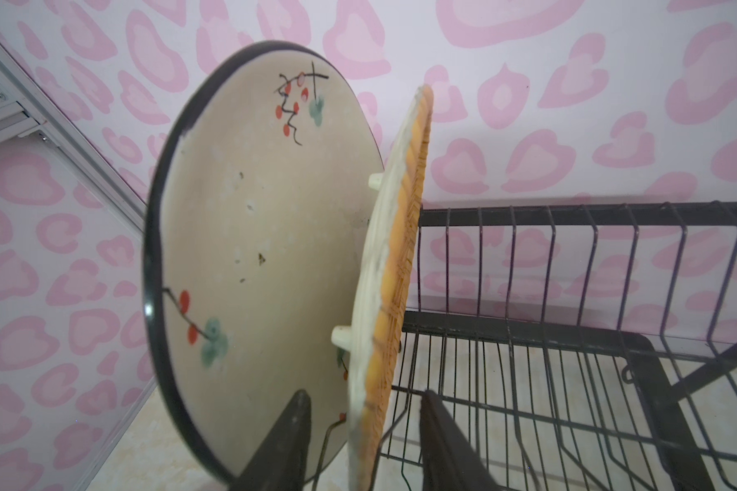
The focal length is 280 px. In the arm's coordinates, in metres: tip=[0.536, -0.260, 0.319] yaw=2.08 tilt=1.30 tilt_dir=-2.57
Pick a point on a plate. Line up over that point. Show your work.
Plate: pixel (261, 205)
Going straight down, the gripper lands at: (359, 407)
Error right in the picture ≈ -0.030 m
Error up in the picture ≈ 0.058 m
Picture right, in the arm's axes = (cos(yaw), sin(yaw)) = (cos(2.08), sin(2.08)) = (-0.487, 0.873)
Picture up, in the arm's axes = (-sin(yaw), cos(yaw)) = (-0.873, -0.487)
Move = error right · picture right + error up · picture up = -0.030 · (-0.487, 0.873) + 0.058 · (-0.873, -0.487) = (-0.036, -0.054) m
Goal = tip + move = (0.536, -0.260) + (-0.036, -0.054) = (0.500, -0.314) m
Distance to move = √((-0.036)² + (-0.054)²) = 0.065 m
Lined up before the move (within 0.02 m)? 0.065 ≥ 0.02, so no
